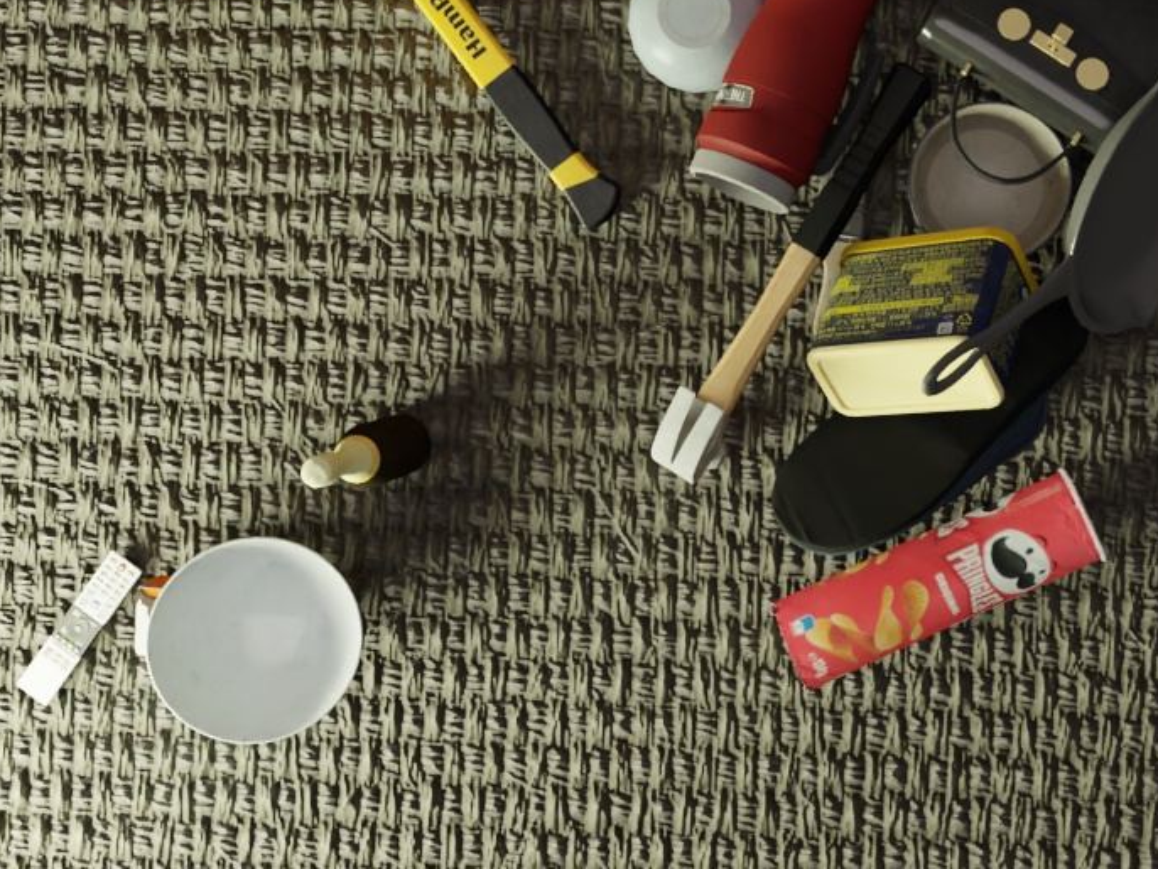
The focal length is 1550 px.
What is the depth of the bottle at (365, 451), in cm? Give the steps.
Opposite edges: (299, 474), (431, 437)
Actual size across the line of sight ≈ 9.4 cm
Size in the image = sqrt((431 - 299)^2 + (474 - 437)^2) = 137 px
Distance from the camera = focal length * actual size / size in the image = 1550 * 9.4 / 137 = 106.4 cm
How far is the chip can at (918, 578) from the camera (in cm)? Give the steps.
Opposite edges: (786, 648), (1087, 512)
Actual size across the line of sight ≈ 23.6 cm
Size in the image = sqrt((1087 - 786)^2 + (648 - 512)^2) = 330 px
Distance from the camera = focal length * actual size / size in the image = 1550 * 23.6 / 330 = 110.8 cm
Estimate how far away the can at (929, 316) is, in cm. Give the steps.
Opposite edges: (810, 339), (1016, 339)
Actual size across the line of sight ≈ 14.0 cm
Size in the image = 1016 - 810 = 206 px
Distance from the camera = focal length * actual size / size in the image = 1550 * 14.0 / 206 = 105.3 cm
